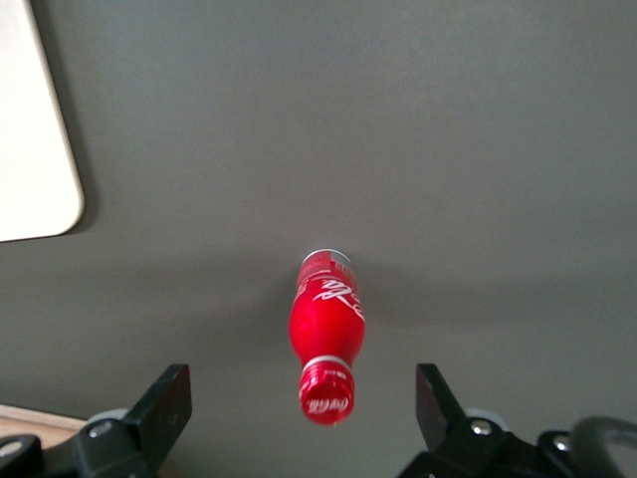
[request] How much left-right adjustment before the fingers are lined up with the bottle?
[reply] right: 11 millimetres
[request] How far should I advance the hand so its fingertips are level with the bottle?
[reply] roughly 59 millimetres
